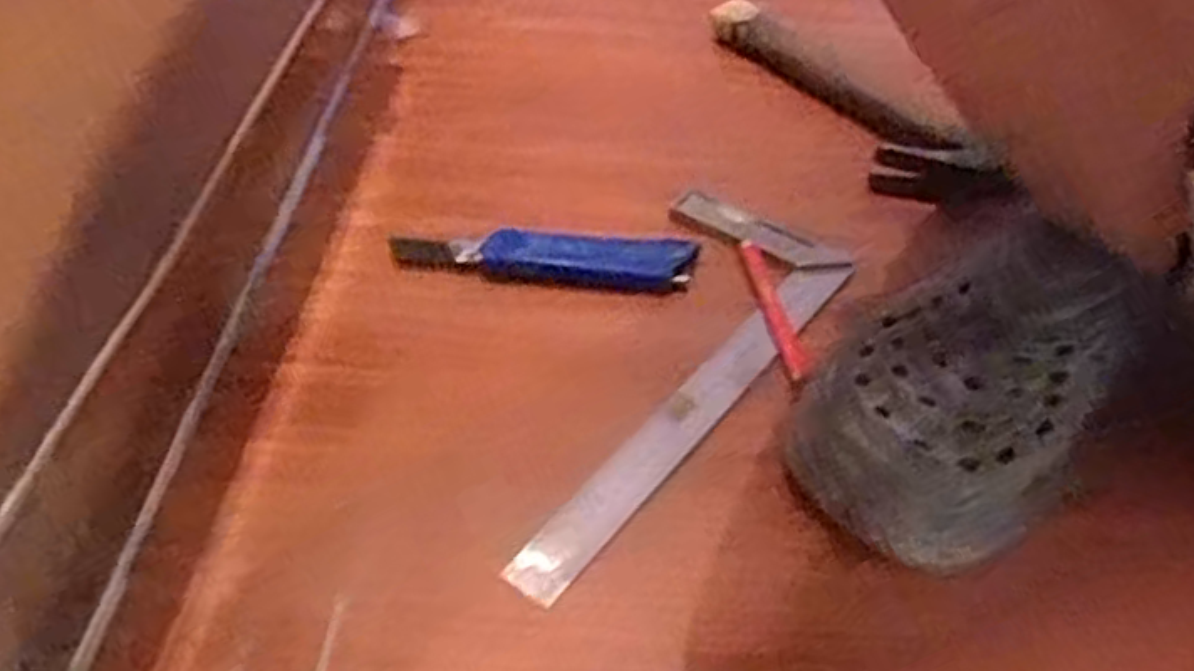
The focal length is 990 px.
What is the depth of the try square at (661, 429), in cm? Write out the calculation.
Edges: (811, 238), (501, 579)
Real span parallel to the image plane ≈ 25.0 cm
Apparent span = sqrt((811 - 501)^2 + (579 - 238)^2) = 461 px
Distance from the camera = focal length * real span / apparent span = 990 * 25.0 / 461 = 53.7 cm
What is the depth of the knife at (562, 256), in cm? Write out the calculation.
Edges: (389, 252), (696, 266)
Real span parallel to the image plane ≈ 18.3 cm
Apparent span = sqrt((696 - 389)^2 + (266 - 252)^2) = 307 px
Distance from the camera = focal length * real span / apparent span = 990 * 18.3 / 307 = 59.0 cm
